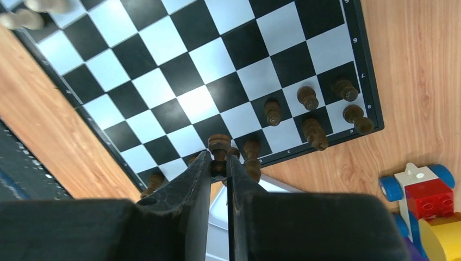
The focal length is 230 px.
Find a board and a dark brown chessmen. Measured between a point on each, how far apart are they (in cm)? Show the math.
Board: pixel (167, 69), depth ≈ 21.3 cm
Dark brown chessmen: pixel (353, 112), depth ≈ 20.9 cm
Gap across the image ≈ 17.2 cm
Depth gap = 21.3 - 20.9 = 0.4 cm
Distance = √(gap across the image² + depth gap²) = √(17.2² + 0.4²) = 17.2 cm
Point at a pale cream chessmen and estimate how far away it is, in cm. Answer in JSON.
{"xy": [26, 18], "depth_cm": 19.3}
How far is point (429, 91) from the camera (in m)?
0.22
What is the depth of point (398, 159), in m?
0.26
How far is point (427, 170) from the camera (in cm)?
24.2
